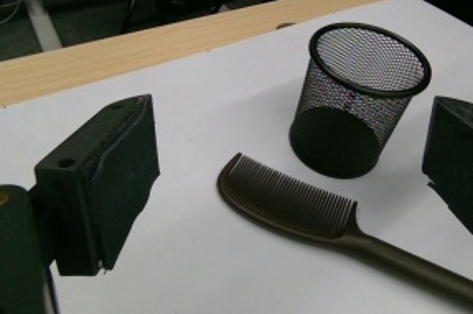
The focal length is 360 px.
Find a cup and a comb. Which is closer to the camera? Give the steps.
Cup: at (369, 69), depth ≈ 30.8 cm
Comb: at (305, 212), depth ≈ 26.7 cm
Depths: 26.7 < 30.8
Closer: comb
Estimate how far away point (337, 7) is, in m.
0.569
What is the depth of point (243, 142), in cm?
31.5
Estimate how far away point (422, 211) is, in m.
0.290
